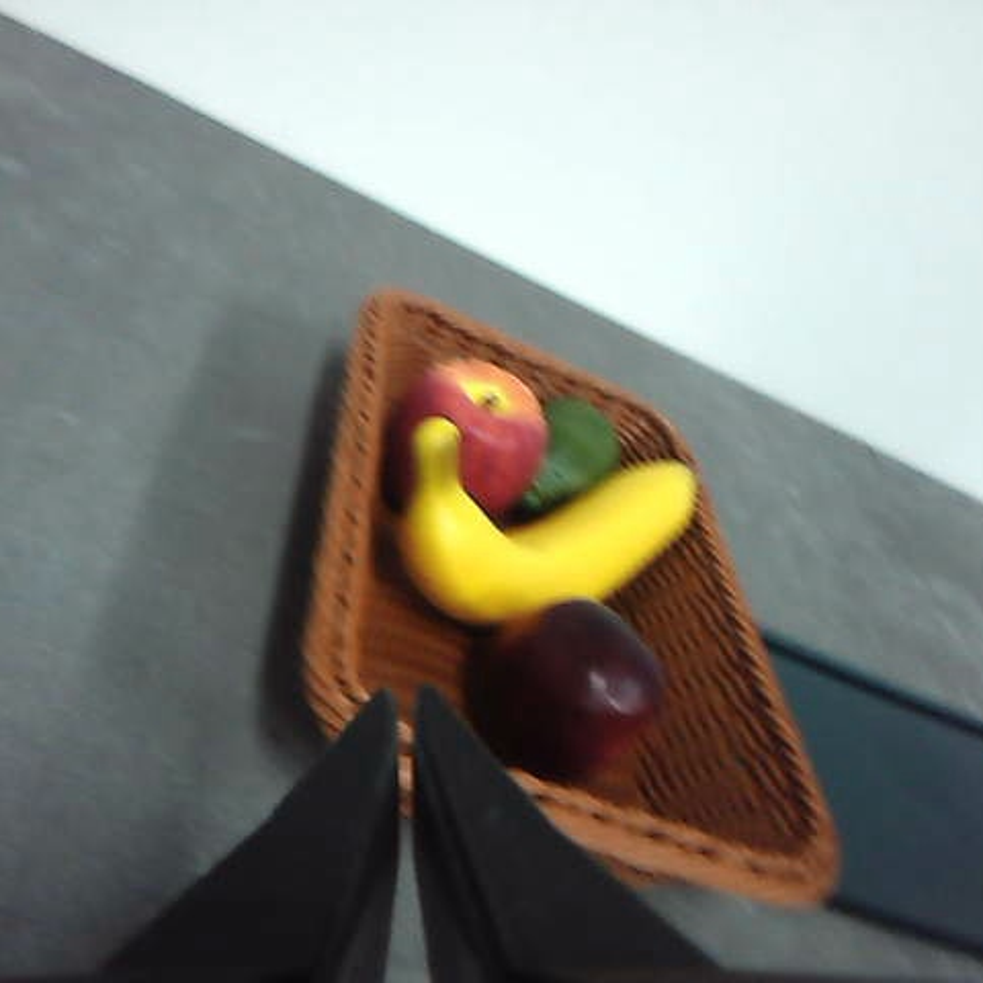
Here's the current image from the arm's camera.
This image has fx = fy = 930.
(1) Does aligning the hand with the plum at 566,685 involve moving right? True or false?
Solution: True
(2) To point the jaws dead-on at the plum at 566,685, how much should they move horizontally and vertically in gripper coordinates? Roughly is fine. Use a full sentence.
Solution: To line the gripper up with the plum at 566,685 in its own frame, it should move 5 centimeters to the right and 10 centimeters down.
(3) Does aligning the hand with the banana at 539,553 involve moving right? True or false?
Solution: True
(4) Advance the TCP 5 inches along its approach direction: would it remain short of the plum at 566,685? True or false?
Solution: True
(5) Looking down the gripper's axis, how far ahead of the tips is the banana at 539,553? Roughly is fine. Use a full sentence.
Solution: The along-axis distance from the fingertips to the banana at 539,553 works out to 24 centimeters.
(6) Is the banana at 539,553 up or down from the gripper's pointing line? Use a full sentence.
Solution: In gripper coordinates, pointing straight at the banana at 539,553 requires the gripper to move down.
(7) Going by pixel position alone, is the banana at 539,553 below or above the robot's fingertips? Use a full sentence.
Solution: The banana at 539,553 appears above the robot's fingertips in the photo.
